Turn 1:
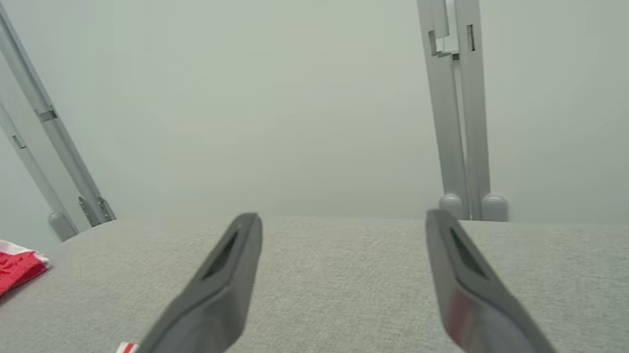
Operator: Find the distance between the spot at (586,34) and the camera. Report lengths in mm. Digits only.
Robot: 494
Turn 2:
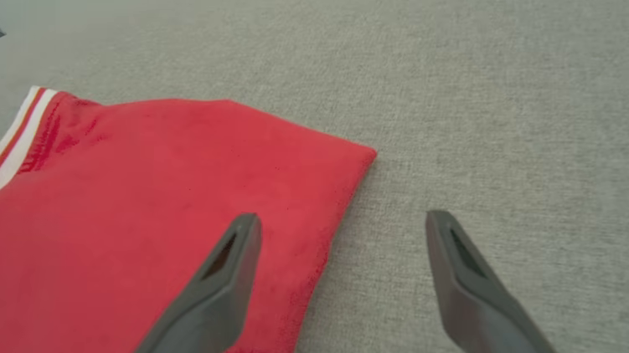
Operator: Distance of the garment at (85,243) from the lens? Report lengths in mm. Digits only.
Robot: 159
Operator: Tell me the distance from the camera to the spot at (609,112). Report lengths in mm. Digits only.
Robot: 170
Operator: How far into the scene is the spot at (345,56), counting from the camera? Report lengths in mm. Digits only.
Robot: 251
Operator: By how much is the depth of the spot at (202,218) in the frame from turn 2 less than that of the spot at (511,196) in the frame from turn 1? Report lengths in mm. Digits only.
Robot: 475
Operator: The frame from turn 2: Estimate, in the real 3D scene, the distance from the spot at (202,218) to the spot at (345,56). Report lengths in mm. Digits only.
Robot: 143
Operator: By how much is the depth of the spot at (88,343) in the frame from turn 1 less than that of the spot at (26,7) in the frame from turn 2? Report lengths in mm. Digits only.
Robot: 596
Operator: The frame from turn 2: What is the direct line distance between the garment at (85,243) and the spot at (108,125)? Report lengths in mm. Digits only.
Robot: 79
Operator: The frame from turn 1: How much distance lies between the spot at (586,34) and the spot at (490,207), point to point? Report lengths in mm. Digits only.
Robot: 278
